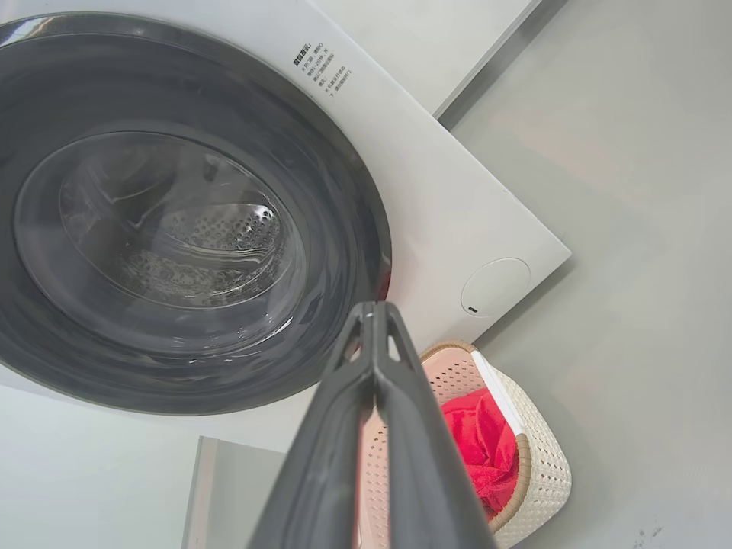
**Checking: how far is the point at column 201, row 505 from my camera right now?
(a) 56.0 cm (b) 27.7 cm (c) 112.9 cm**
(c) 112.9 cm

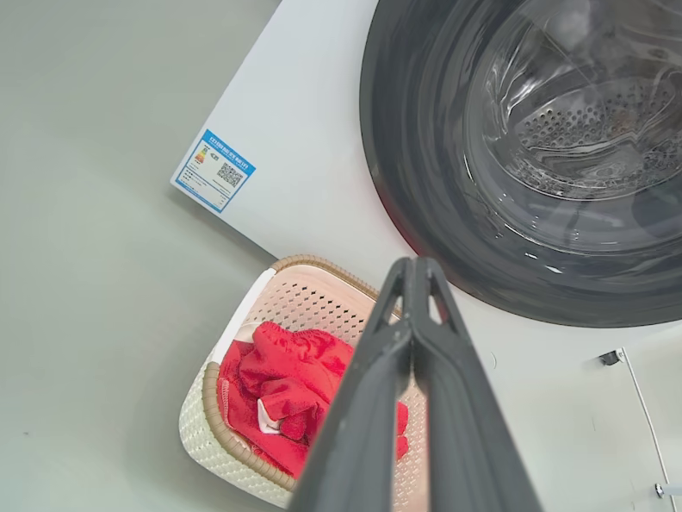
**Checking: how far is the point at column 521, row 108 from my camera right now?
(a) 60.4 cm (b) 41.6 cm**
(b) 41.6 cm

